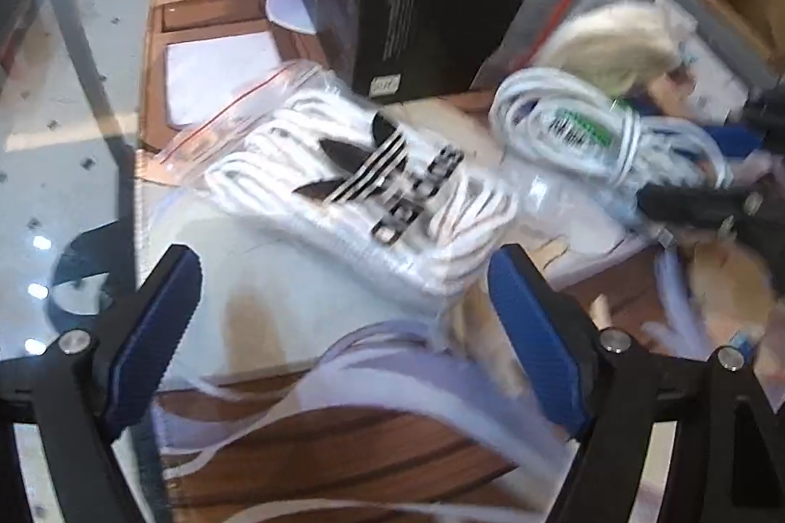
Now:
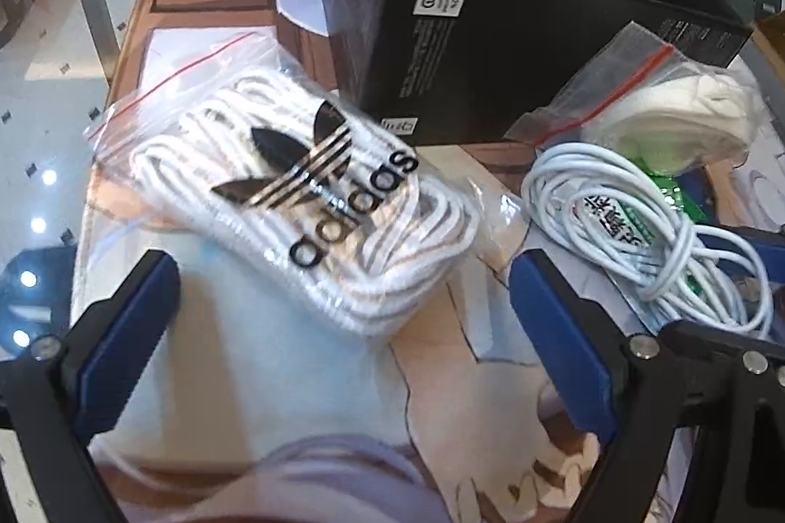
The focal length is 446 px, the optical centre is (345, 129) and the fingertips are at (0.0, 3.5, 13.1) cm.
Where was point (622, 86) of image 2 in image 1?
[551, 19]
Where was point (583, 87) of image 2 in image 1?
[521, 26]
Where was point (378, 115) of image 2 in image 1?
[367, 77]
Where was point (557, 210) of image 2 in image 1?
[522, 130]
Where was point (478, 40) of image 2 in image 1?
[436, 5]
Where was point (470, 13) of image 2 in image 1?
out of view
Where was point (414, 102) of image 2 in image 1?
[395, 63]
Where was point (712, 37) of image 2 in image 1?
out of view
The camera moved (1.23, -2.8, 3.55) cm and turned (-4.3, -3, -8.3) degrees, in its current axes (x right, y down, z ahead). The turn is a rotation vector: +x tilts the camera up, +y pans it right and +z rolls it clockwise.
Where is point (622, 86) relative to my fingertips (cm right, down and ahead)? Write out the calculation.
Same point in image 1: (551, 19)
Lens distortion: large, but it mostly cancels out here
Without the rotation = (551, 19) rotated by (4.3, 3, 8.3) degrees = (601, 14)
Shift in y = 14 - 86 = -72 px
Pixels from centre = 14 - 129 = -115 px
Depth = (focal length · move down - pixels from centre · move ahead) / shift = (446 · (-2.8) - (-115) · 3.55) / (-72) = (-1248.8 - (-408.25)) / (-72) = -840.55 / (-72) = 11.7 cm
Right of the camera ≈ 8.5 cm
Down from the camera ≈ -1.3 cm
Offset = (right, down, depth) - fingertips = (8.5, -1.3, 11.7) - (0.0, 3.5, 13.1) = (8.5, -4.8, -1.4) cm
Would closing now pinch that exact spot? no
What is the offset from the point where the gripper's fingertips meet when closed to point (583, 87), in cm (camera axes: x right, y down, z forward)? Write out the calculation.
Same point in image 1: (521, 26)
Lens distortion: large, but it mostly cancels out here
Without the rotation = (521, 26) rotated by (4.3, 3, 8.3) degrees = (568, 17)
Shift in y = 17 - 87 = -70 px
Pixels from centre = 17 - 129 = -112 px
Depth = (focal length · move down - pixels from centre · move ahead) / shift = (446 · (-2.8) - (-112) · 3.55) / (-70) = (-1248.8 - (-397.6)) / (-70) = -851.2 / (-70) = 12.2 cm
Right of the camera ≈ 7.3 cm
Down from the camera ≈ -1.3 cm
Offset = (right, down, depth) - fingertips = (7.3, -1.3, 12.2) - (0.0, 3.5, 13.1) = (7.3, -4.8, -0.9) cm
Would closing now pinch that exact spot? no
